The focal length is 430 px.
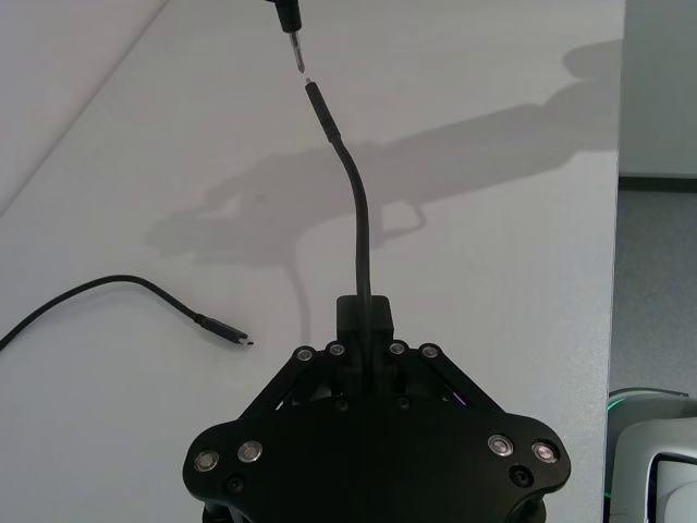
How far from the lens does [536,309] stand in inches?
9.99

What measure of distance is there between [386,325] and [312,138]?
0.821 ft

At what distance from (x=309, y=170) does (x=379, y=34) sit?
0.222 metres

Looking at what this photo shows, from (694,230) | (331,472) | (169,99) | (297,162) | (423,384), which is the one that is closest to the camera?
(331,472)

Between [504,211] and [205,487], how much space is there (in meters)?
0.264

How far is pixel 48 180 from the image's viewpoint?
1.243 ft

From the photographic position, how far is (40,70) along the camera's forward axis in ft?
1.433

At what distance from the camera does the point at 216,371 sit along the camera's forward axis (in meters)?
0.252

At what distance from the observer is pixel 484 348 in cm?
24.3

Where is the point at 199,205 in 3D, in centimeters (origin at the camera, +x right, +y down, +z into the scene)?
(-11.4, -4.5, 33.1)

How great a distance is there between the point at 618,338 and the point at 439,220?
3.214ft

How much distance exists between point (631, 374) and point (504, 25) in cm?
89.9

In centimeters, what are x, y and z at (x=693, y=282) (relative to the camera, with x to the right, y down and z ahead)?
(90.3, 5.1, 110.7)

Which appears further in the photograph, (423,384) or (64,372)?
(64,372)

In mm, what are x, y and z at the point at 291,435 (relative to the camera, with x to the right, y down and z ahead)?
(-14, 42, 105)

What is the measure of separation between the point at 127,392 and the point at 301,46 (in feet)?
1.275

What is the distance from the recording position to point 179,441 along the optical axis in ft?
0.760

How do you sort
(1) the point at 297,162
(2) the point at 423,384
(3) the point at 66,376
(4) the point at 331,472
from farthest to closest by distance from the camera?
1. (1) the point at 297,162
2. (3) the point at 66,376
3. (2) the point at 423,384
4. (4) the point at 331,472

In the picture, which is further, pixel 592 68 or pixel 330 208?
pixel 592 68

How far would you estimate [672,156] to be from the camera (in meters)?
1.141

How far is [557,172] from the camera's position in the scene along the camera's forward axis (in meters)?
0.316

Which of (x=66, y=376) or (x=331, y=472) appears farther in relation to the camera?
(x=66, y=376)

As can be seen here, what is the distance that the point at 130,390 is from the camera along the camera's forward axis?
25.4 cm
